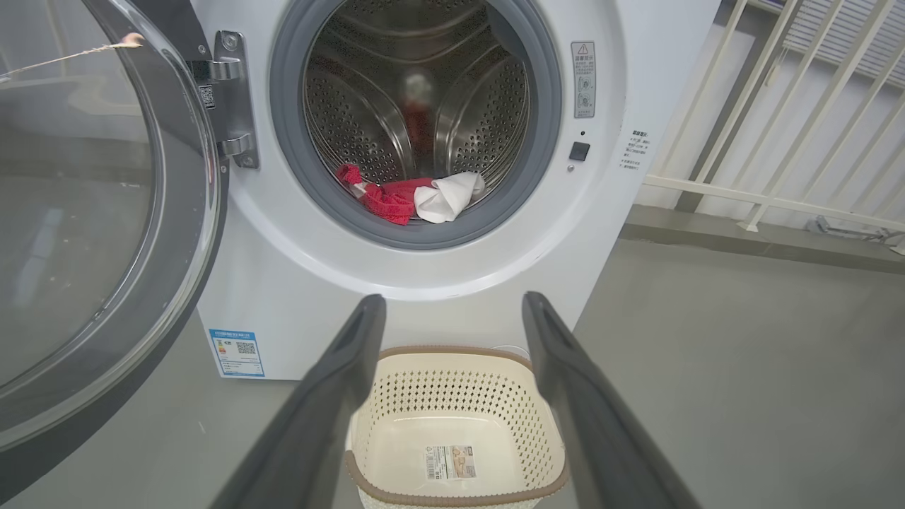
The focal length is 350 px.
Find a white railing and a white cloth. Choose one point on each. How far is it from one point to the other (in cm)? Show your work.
White railing: at (787, 168), depth ≈ 145.2 cm
White cloth: at (444, 199), depth ≈ 53.8 cm
Offset in the image plane ≈ 152.5 cm
Depth offset = 145.2 − 53.8 = 91.4 cm
Straight-line distance = √(offset in the image plane² + depth offset²) = √(152.5² + 91.4²) = 177.8 cm
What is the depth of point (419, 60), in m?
0.689
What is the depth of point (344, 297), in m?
0.527
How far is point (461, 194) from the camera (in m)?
0.540
